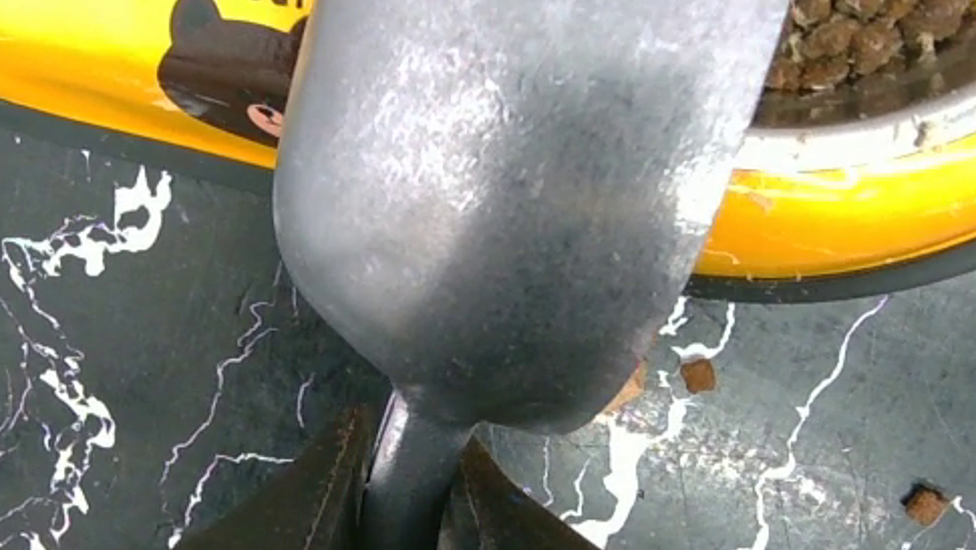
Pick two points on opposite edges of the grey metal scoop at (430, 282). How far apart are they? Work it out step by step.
Physical size ≈ 4.9 cm
Endpoints: (277, 238), (648, 345)
Apparent size = √((648 - 277)² + (345 - 238)²) = 386 px
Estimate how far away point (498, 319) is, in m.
0.093
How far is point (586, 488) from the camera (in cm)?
21.4
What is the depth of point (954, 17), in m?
0.134
